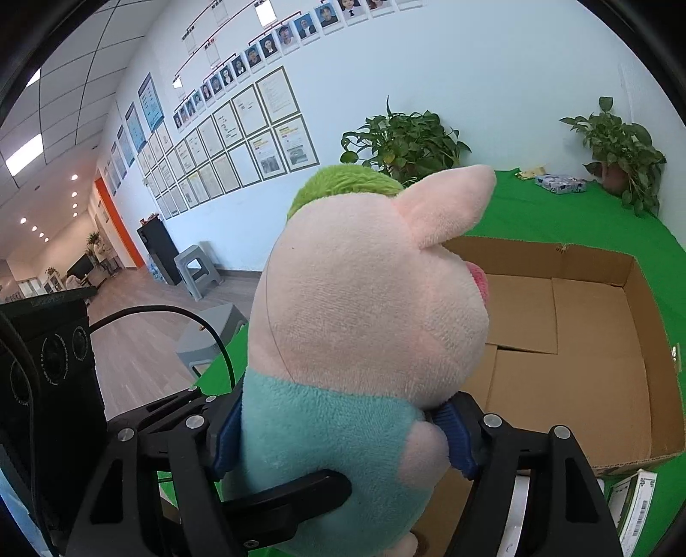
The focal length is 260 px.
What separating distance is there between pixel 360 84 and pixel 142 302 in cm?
395.8

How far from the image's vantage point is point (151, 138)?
6.713 feet

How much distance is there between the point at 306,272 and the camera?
0.249 feet

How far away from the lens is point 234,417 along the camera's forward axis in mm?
77

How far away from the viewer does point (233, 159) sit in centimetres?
182.1

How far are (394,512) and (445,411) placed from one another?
43mm

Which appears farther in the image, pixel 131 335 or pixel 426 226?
pixel 131 335

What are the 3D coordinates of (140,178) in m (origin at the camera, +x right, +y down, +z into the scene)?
(-2.905, -1.713, 2.654)

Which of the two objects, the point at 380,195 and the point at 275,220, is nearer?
the point at 380,195

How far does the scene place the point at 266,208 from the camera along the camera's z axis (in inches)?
79.45

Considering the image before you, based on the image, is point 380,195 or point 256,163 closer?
point 380,195

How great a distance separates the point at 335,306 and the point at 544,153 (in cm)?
145.5

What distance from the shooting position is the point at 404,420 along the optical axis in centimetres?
7.4

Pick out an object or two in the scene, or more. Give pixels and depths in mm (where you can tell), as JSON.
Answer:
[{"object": "plush", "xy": [369, 317], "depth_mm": 74}, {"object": "open cardboard box", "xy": [579, 343]}, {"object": "barcoded carton", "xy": [639, 506]}, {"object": "small packet", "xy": [558, 183], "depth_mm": 704}]

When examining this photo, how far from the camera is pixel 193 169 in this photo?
6.882 ft

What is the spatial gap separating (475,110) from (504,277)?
104.3 centimetres

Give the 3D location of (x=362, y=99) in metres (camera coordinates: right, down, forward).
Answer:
(0.101, -1.075, 1.139)

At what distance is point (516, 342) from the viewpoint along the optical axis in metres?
0.33
